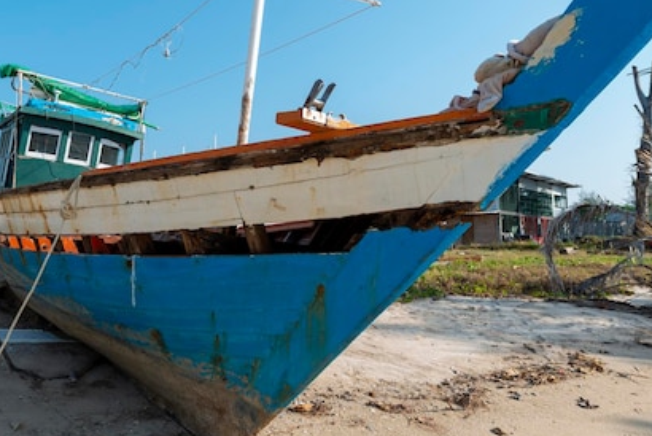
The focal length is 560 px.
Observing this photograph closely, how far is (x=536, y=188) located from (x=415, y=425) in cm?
3731

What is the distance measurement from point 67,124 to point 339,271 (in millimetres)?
5872

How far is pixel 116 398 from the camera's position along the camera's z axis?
206 inches

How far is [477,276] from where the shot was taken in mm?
14578

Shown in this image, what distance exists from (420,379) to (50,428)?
3.84 metres

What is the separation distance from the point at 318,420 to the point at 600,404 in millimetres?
2872

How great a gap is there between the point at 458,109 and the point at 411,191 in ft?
1.69

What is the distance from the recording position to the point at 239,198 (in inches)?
137

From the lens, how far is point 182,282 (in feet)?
12.0

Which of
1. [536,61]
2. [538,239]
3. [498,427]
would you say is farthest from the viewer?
[538,239]

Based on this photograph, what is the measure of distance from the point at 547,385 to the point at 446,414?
1.66m

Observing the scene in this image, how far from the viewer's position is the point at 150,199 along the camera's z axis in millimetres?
3870

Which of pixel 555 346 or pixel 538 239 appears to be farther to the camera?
pixel 538 239

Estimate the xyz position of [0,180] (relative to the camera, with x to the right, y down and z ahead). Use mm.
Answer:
(-5029, -568, 8170)

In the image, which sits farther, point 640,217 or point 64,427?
point 640,217

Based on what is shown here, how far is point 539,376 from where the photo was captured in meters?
6.85

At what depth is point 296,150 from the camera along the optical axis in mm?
3283

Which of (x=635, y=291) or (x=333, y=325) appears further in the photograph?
(x=635, y=291)

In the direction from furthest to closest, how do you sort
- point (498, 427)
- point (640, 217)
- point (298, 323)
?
point (640, 217), point (498, 427), point (298, 323)

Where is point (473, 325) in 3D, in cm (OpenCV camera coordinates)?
(231, 169, 943)

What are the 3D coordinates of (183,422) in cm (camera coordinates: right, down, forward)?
(-115, 163, 453)

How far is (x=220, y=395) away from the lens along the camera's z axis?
3.88 m

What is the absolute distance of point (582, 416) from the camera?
564cm
